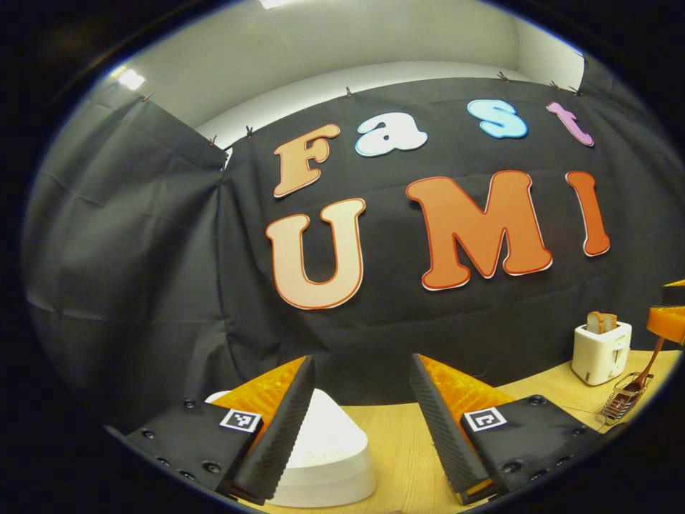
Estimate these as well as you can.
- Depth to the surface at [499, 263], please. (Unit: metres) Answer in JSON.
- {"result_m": 0.222}
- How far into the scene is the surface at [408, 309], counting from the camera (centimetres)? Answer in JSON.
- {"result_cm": 26.7}
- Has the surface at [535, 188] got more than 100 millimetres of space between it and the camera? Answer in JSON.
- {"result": true}
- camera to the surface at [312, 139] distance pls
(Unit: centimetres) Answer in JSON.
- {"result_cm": 40.3}
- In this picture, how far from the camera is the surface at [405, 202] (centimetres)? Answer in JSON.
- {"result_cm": 29.1}
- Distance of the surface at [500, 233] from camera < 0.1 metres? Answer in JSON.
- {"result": false}
